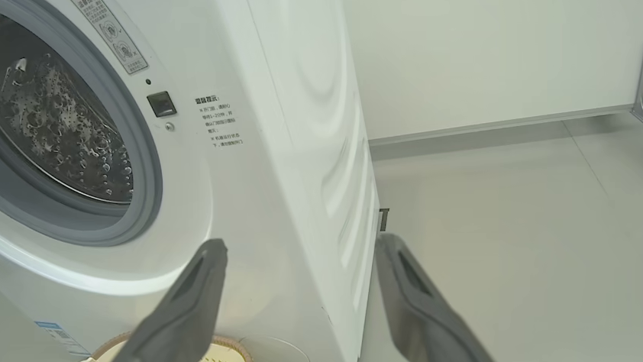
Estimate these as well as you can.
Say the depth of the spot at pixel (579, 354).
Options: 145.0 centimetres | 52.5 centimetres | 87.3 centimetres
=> 52.5 centimetres
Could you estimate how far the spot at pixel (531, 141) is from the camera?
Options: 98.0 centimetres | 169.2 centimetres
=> 98.0 centimetres
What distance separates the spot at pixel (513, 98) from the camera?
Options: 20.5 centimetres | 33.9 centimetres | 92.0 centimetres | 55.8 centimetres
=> 92.0 centimetres
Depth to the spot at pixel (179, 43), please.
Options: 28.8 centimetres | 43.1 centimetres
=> 28.8 centimetres
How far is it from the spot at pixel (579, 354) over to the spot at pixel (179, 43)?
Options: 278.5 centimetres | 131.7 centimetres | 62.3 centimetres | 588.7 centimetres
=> 62.3 centimetres
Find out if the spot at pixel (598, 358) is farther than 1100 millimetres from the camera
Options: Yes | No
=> No
